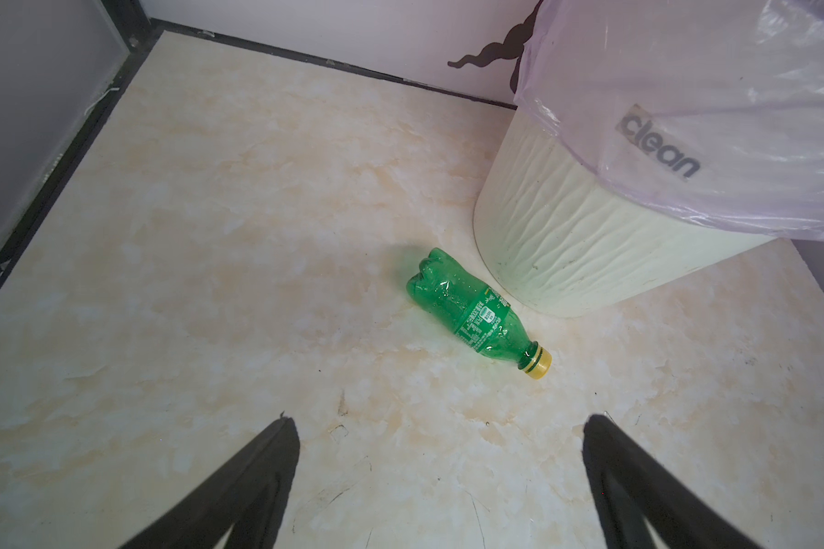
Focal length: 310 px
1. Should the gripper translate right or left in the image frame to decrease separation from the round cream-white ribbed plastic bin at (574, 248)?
Right.
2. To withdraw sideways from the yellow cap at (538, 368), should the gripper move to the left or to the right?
Left.
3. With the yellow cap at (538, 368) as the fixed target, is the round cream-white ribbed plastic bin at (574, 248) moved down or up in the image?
Down.
